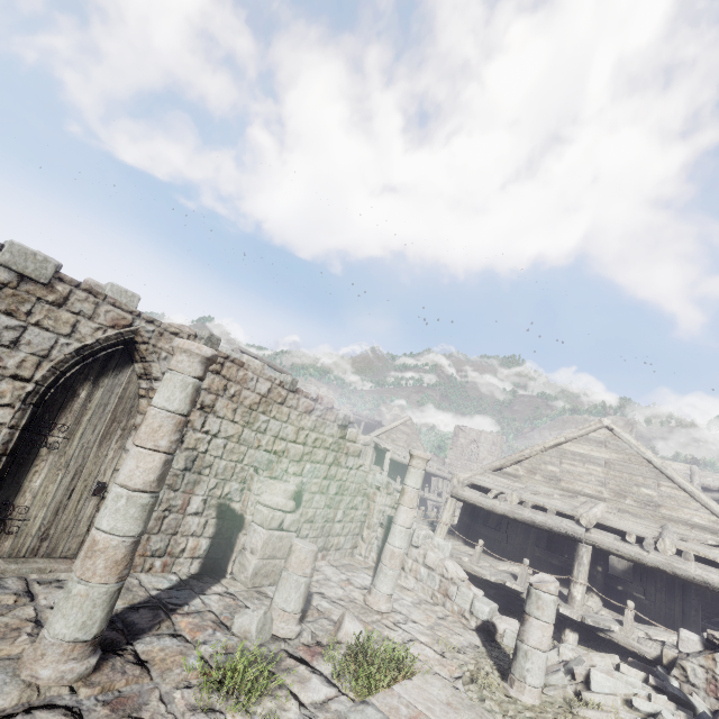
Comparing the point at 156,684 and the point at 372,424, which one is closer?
the point at 156,684

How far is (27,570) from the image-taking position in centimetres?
566

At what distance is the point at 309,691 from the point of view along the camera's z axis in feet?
16.8

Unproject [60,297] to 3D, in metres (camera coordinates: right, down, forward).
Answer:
(-4.82, -1.00, 5.79)

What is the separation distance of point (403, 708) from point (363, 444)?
84.9ft

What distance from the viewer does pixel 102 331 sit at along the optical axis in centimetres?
627

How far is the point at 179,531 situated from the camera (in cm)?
744

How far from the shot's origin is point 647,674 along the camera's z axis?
7457 mm

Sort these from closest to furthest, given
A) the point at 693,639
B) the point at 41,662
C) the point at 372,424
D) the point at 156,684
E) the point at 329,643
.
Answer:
the point at 41,662 < the point at 156,684 < the point at 329,643 < the point at 693,639 < the point at 372,424

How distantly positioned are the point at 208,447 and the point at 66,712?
15.1 feet

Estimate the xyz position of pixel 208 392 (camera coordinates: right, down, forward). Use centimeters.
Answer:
(-328, 72, 780)

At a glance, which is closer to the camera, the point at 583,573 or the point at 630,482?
the point at 583,573

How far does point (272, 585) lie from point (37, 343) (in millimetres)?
6874

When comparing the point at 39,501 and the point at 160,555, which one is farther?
the point at 160,555

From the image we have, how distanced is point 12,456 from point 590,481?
16389 mm

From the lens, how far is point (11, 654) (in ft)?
13.2

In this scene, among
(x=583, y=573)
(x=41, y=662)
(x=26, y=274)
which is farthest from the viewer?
(x=583, y=573)

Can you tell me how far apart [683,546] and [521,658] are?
6.43 metres

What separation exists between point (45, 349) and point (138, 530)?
11.3 feet

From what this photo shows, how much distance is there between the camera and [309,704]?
15.9 feet

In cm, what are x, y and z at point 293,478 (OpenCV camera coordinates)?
(-170, 307, 931)

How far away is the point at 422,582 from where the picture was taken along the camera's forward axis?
1105cm

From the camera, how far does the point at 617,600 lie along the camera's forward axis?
38.1ft
